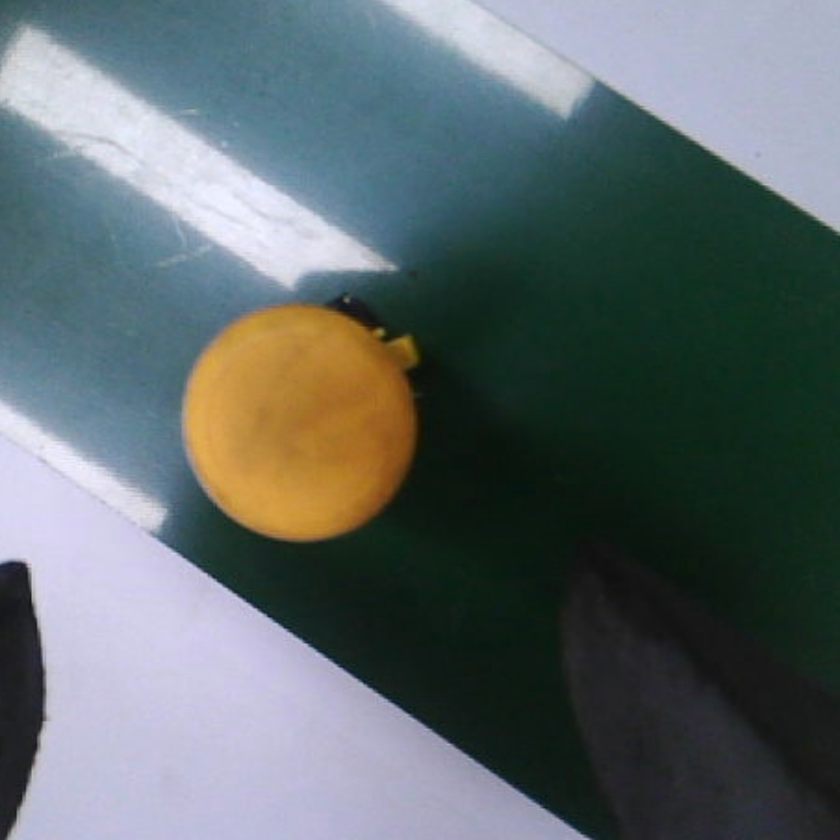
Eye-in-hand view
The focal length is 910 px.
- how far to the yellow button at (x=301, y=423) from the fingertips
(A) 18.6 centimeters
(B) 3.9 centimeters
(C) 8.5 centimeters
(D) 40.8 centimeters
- (B)
